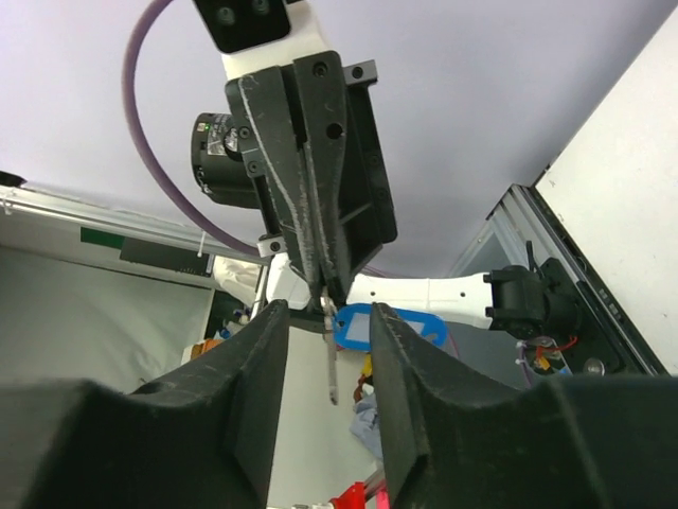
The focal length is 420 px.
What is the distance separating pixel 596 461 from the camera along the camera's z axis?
30mm

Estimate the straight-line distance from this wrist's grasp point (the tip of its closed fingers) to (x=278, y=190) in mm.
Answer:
75

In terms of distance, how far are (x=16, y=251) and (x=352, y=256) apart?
3782 mm

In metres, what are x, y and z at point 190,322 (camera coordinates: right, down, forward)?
(-1.093, 0.520, 3.100)

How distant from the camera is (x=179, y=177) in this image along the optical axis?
73.2 centimetres

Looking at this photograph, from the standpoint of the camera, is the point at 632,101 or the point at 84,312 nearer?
the point at 632,101

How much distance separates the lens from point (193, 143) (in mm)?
299

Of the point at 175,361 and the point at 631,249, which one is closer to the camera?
the point at 631,249

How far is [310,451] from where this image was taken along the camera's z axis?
7.800 ft

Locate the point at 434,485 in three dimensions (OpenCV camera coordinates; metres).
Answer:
(0.015, 0.035, 0.063)

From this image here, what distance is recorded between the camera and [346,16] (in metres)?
0.58

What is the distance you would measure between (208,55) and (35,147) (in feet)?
1.15

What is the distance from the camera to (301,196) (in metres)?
0.18

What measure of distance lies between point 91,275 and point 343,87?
11.471 ft

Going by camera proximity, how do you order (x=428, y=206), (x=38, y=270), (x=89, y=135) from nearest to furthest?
(x=89, y=135)
(x=428, y=206)
(x=38, y=270)

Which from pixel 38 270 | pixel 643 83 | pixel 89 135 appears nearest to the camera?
pixel 643 83

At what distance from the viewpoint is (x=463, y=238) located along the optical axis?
0.87 metres

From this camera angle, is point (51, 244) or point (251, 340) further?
point (51, 244)

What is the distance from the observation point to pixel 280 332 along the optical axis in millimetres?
118

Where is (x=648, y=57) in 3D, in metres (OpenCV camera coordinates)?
(0.433, -0.271, 0.573)

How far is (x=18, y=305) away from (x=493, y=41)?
3294 mm

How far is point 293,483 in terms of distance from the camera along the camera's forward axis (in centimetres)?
222.7

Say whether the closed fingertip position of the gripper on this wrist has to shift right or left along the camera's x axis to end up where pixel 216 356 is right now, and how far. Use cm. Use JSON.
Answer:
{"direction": "left", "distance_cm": 2.3}

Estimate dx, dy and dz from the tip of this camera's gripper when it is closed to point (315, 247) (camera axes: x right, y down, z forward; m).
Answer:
(-0.006, -0.021, 0.023)

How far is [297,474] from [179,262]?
71.40 inches

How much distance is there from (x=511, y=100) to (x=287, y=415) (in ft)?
7.41

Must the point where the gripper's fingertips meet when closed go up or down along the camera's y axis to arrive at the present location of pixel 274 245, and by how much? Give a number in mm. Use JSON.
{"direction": "up", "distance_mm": 23}
